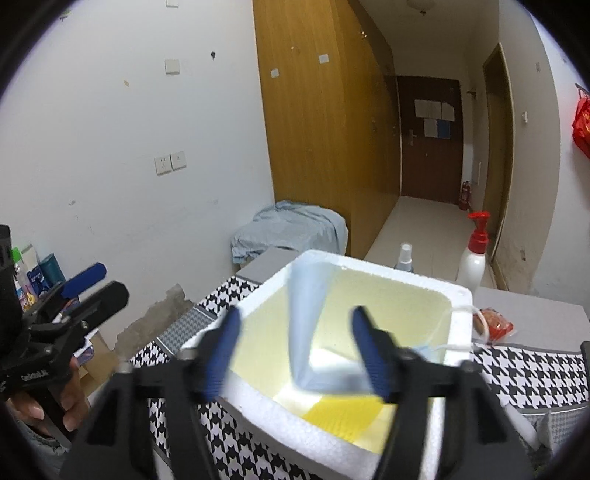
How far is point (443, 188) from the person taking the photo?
9.656ft

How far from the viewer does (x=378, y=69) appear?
1634 mm

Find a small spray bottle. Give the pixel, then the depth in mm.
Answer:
[404,255], 304 mm

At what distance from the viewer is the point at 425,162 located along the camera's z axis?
293.8 cm

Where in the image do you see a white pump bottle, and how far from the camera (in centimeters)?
(474, 259), 22.4 centimeters

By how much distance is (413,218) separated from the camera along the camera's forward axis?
2559 millimetres

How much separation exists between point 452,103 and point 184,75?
349.5cm

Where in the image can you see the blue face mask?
(306, 325)

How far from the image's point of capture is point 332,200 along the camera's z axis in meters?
1.412

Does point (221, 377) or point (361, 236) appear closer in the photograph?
point (221, 377)

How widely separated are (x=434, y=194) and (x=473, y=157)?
3.099ft

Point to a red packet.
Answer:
[498, 325]

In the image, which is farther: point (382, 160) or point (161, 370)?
point (382, 160)

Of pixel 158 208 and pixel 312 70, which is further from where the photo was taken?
pixel 312 70

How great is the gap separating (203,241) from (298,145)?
0.838 metres

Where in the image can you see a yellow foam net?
(343, 410)

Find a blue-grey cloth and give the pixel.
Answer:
(291, 225)

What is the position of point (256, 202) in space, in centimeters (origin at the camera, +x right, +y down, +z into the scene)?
(-26.6, -32.9, 148.6)

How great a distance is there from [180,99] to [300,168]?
879mm

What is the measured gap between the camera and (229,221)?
1.327 metres

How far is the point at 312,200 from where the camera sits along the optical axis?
58.95 inches

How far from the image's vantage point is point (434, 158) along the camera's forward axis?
2.809 meters

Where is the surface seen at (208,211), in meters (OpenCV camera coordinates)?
(-0.485, -0.224, 1.175)
